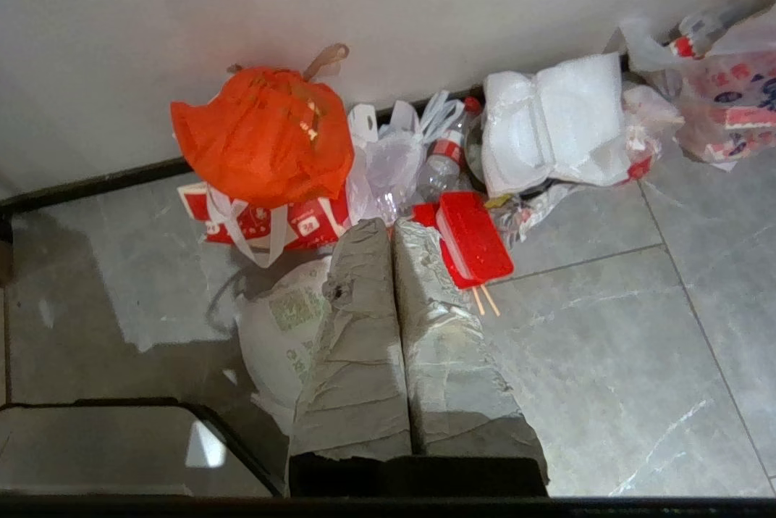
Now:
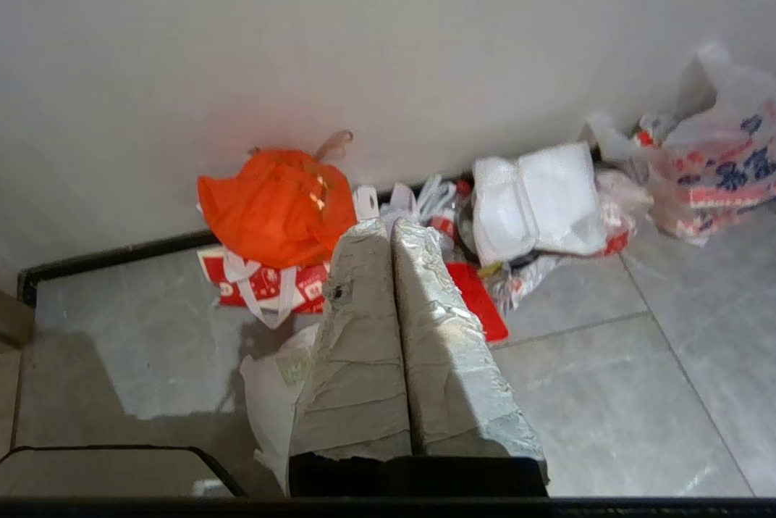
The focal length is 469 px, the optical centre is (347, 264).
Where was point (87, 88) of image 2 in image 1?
out of view
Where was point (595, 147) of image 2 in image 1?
[624, 56]
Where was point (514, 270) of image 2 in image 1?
[524, 201]
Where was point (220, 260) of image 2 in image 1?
[203, 197]
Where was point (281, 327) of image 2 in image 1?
[273, 265]
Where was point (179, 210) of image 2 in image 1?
[153, 134]
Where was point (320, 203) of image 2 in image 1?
[312, 133]
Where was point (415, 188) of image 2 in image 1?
[419, 105]
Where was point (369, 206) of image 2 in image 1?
[367, 128]
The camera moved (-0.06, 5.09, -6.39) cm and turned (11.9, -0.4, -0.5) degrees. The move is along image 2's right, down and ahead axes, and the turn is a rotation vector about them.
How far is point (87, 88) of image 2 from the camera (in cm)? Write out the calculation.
Same point in image 1: out of view, so can't triangulate
Depth by eye: about 62.9 cm
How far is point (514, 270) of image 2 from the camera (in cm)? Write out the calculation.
Same point in image 1: (524, 201)
Lens distortion: small
With the camera's turn undone = (524, 201) rotated by (-11.9, 0.4, 0.5) degrees = (527, 300)
Disparity in y = 300 - 270 = 30 px
Pixels from centre = 300 - 264 = 36 px
Depth = (focal length * move down - pixels from centre * move ahead) / disparity = (469 * 5.09 - 36 * (-6.39)) / 30 = (2387.21 - (-230.04)) / 30 = 2617.25 / 30 = 87.2 cm
